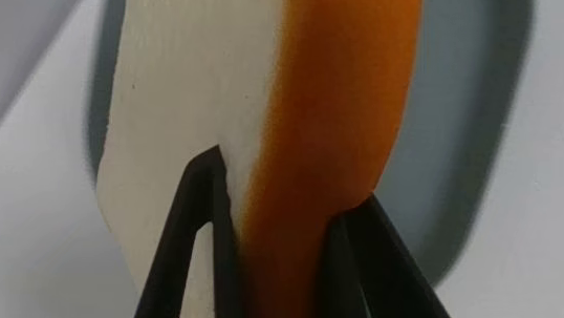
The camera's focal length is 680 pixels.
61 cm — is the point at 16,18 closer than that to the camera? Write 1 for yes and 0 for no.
1
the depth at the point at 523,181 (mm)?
Estimated at 202 mm.
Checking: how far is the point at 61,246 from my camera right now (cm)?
27.9 cm from the camera.
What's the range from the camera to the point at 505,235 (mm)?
Maybe 205 mm.
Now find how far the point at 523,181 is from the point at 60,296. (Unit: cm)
The distance is about 19.0 cm.
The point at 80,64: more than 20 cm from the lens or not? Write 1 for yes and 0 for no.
1
